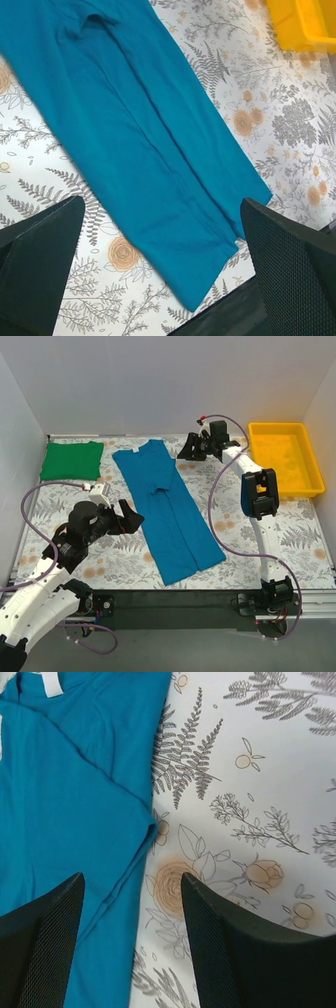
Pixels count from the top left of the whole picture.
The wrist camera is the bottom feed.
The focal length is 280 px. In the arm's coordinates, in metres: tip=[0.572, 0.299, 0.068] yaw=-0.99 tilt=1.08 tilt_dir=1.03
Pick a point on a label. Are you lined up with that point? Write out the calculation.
Label: at (52, 682)
Going straight down, the gripper lands at: (178, 874)
Error right in the picture ≈ -0.127 m
Error up in the picture ≈ 0.179 m
Picture right, in the arm's axes = (cos(yaw), sin(yaw)) = (cos(-0.99), sin(-0.99)) = (0.549, -0.836)
Picture up, in the arm's axes = (-sin(yaw), cos(yaw)) = (0.836, 0.549)
Move = error right × picture right + error up × picture up = -0.127 × (0.549, -0.836) + 0.179 × (0.836, 0.549) = (0.080, 0.204) m
New position = tip + move = (0.572, 0.299) + (0.080, 0.204) = (0.652, 0.503) m
Distance to move = √(0.080² + 0.204²) = 0.219 m
Lined up (within 0.02 m)? 0.219 ≥ 0.02, so no
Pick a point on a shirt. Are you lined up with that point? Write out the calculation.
Shirt: at (64, 812)
Going straight down, the gripper lands at: (178, 874)
Error right in the picture ≈ -0.113 m
Error up in the picture ≈ 0.052 m
Picture right, in the arm's axes = (cos(yaw), sin(yaw)) = (cos(-0.99), sin(-0.99)) = (0.549, -0.836)
Picture up, in the arm's axes = (-sin(yaw), cos(yaw)) = (0.836, 0.549)
Move = error right × picture right + error up × picture up = -0.113 × (0.549, -0.836) + 0.052 × (0.836, 0.549) = (-0.019, 0.123) m
New position = tip + move = (0.572, 0.299) + (-0.019, 0.123) = (0.553, 0.422) m
Distance to move = √((-0.019)² + 0.123²) = 0.124 m
Lined up (within 0.02 m)? 0.124 ≥ 0.02, so no
